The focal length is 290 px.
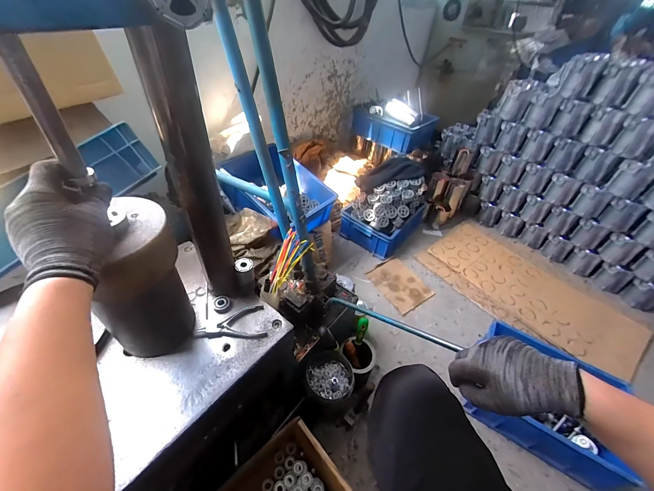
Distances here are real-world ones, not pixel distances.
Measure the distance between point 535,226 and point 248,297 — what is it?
1.52m

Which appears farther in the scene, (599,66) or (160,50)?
(599,66)

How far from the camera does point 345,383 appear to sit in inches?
30.05

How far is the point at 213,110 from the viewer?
1039 millimetres

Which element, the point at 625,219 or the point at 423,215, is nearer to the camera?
the point at 625,219

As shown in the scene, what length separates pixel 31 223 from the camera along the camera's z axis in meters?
0.29

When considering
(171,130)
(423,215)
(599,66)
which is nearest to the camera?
(171,130)

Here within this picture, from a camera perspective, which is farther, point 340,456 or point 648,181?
point 648,181

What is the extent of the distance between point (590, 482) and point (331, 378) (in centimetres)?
76.1

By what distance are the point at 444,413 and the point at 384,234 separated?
889mm

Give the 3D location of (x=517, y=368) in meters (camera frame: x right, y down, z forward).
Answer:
(0.242, 0.157, 0.364)

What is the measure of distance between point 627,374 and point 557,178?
0.85 m

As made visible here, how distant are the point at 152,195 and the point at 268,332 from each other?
556 millimetres

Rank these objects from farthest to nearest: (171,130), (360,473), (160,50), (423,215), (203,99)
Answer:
1. (423,215)
2. (203,99)
3. (360,473)
4. (171,130)
5. (160,50)

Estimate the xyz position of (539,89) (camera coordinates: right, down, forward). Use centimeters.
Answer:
(99.8, -73.4, 134.8)

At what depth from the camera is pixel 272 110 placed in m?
0.50

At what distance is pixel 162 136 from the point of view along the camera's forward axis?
15.70 inches

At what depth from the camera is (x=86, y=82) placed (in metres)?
0.57

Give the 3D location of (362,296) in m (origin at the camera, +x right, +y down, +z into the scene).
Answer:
(0.153, 0.219, 1.233)

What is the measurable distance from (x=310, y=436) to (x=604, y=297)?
1491 millimetres

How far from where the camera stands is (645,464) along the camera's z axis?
306mm

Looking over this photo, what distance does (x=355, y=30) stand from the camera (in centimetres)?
150.0

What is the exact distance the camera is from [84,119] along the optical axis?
616mm
